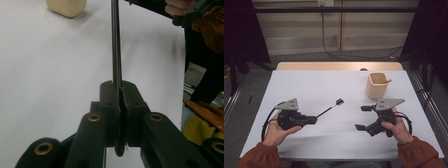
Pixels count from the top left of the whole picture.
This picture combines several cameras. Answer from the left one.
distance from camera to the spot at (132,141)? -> 8.1 centimeters from the camera.
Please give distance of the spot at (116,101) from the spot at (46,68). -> I'd say 19.7 centimeters.
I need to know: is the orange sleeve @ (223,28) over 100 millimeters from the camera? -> yes
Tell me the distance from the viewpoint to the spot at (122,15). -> 45.7 centimeters.
